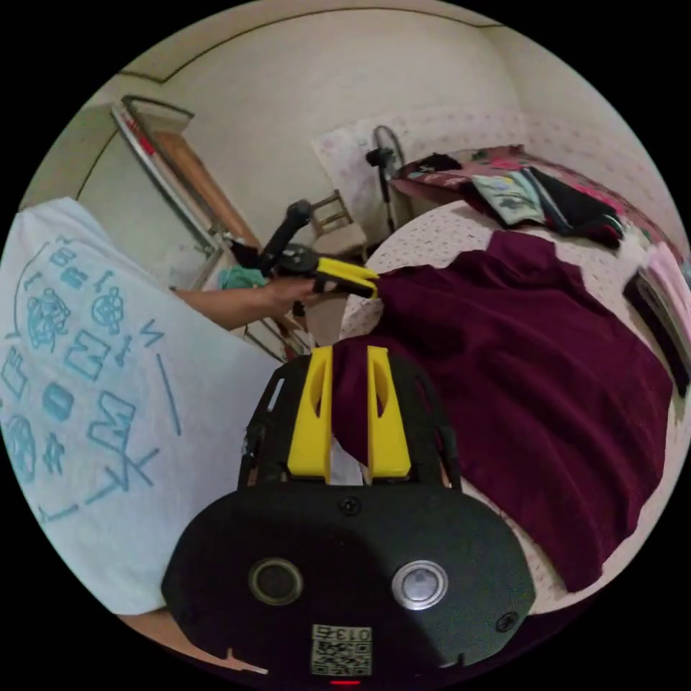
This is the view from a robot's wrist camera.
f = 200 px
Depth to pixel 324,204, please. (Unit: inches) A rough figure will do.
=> 59
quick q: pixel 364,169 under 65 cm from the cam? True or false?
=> false
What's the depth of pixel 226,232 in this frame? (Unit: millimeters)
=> 723
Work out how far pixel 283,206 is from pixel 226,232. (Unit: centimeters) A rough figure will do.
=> 104
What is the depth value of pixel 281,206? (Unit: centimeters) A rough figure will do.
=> 146
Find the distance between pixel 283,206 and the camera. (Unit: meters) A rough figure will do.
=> 1.46
